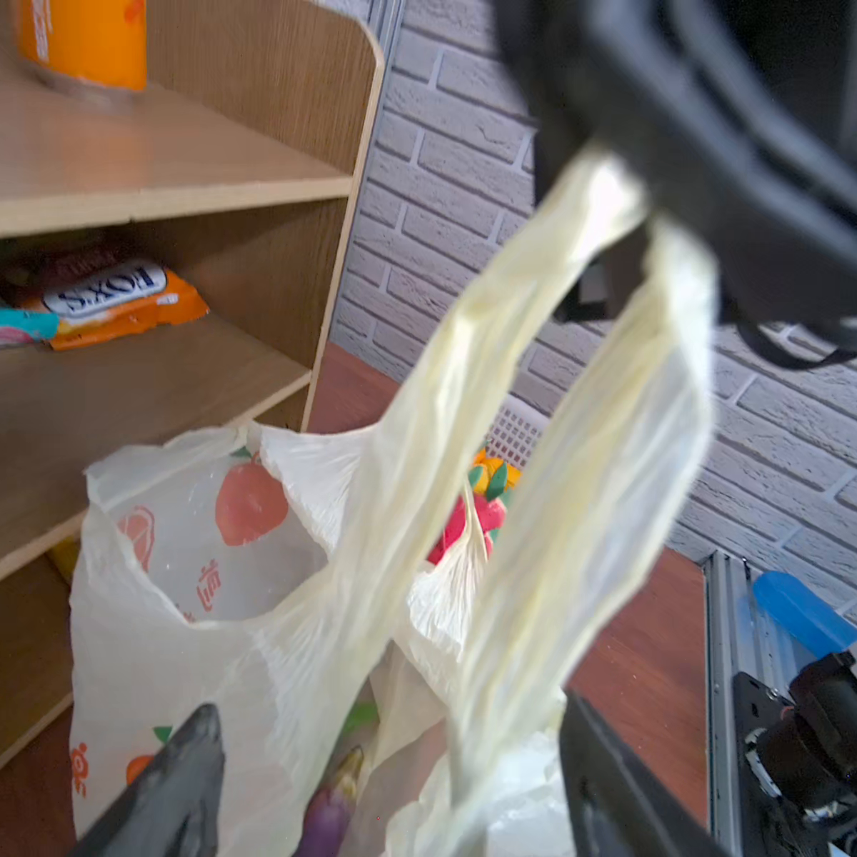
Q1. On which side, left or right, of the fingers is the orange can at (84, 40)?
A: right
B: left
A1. B

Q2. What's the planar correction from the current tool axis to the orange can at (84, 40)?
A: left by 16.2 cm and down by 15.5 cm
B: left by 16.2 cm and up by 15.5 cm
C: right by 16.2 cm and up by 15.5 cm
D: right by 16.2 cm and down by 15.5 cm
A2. B

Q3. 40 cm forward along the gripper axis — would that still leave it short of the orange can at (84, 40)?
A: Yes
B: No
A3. B

